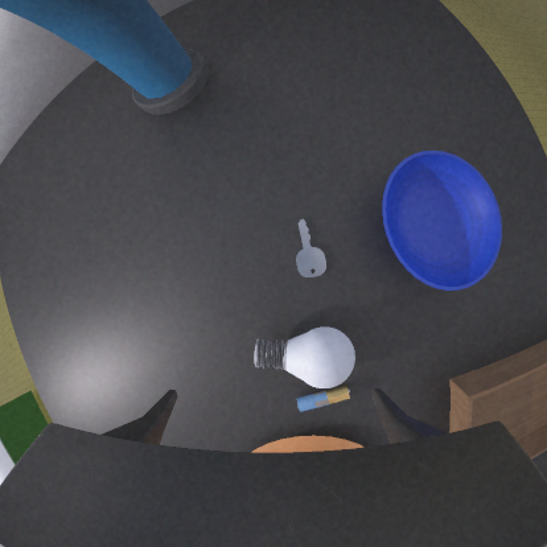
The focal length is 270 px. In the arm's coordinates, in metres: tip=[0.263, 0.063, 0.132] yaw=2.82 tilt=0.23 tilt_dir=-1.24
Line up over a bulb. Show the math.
Bulb: pixel (311, 357)
Where the gripper would land: (294, 327)
Gap right in the picture ≈ 0.015 m
Gap up in the picture ≈ -0.012 m
Picture right, in the arm's axes = (cos(yaw), sin(yaw)) = (cos(2.82), sin(2.82)) = (-0.949, 0.316)
Picture up, in the arm's axes = (-sin(yaw), cos(yaw)) = (-0.316, -0.949)
Move = gap right · picture right + gap up · picture up = 0.015 · (-0.949, 0.316) + (-0.012) · (-0.316, -0.949) = (-0.010, 0.016) m
New position = tip + move = (0.263, 0.063) + (-0.010, 0.016) = (0.253, 0.079) m
Length of the move = √((-0.010)² + 0.016²) = 0.019 m
Already lined up (within 0.02 m)? 0.019 < 0.02, so yes
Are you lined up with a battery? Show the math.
Battery: pixel (323, 398)
Where the gripper would land: (294, 327)
Gap right in the picture ≈ 0.029 m
Gap up in the picture ≈ -0.064 m
Picture right, in the arm's axes = (cos(yaw), sin(yaw)) = (cos(2.82), sin(2.82)) = (-0.949, 0.316)
Picture up, in the arm's axes = (-sin(yaw), cos(yaw)) = (-0.316, -0.949)
Move = gap right · picture right + gap up · picture up = 0.029 · (-0.949, 0.316) + (-0.064) · (-0.316, -0.949) = (-0.007, 0.070) m
New position = tip + move = (0.263, 0.063) + (-0.007, 0.070) = (0.256, 0.133) m
Length of the move = √((-0.007)² + 0.070²) = 0.070 m
Lined up (within 0.02 m)? 0.070 ≥ 0.02, so no
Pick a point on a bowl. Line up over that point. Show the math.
Bowl: pixel (441, 219)
Where the gripper would land: (294, 327)
Gap right in the picture ≈ 0.138 m
Gap up in the picture ≈ 0.104 m
Picture right, in the arm's axes = (cos(yaw), sin(yaw)) = (cos(2.82), sin(2.82)) = (-0.949, 0.316)
Picture up, in the arm's axes = (-sin(yaw), cos(yaw)) = (-0.316, -0.949)
Move = gap right · picture right + gap up · picture up = 0.138 · (-0.949, 0.316) + 0.104 · (-0.316, -0.949) = (-0.164, -0.055) m
New position = tip + move = (0.263, 0.063) + (-0.164, -0.055) = (0.099, 0.008) m
Length of the move = √((-0.164)² + (-0.055)²) = 0.173 m
Already lined up (within 0.02 m)? 0.173 ≥ 0.02, so no
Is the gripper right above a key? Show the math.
Key: pixel (309, 255)
Where the gripper would land: (294, 327)
Gap right in the picture ≈ 0.013 m
Gap up in the picture ≈ 0.065 m
Picture right, in the arm's axes = (cos(yaw), sin(yaw)) = (cos(2.82), sin(2.82)) = (-0.949, 0.316)
Picture up, in the arm's axes = (-sin(yaw), cos(yaw)) = (-0.316, -0.949)
Move = gap right · picture right + gap up · picture up = 0.013 · (-0.949, 0.316) + 0.065 · (-0.316, -0.949) = (-0.033, -0.058) m
New position = tip + move = (0.263, 0.063) + (-0.033, -0.058) = (0.230, 0.005) m
Length of the move = √((-0.033)² + (-0.058)²) = 0.067 m
Lined up (within 0.02 m)? 0.067 ≥ 0.02, so no
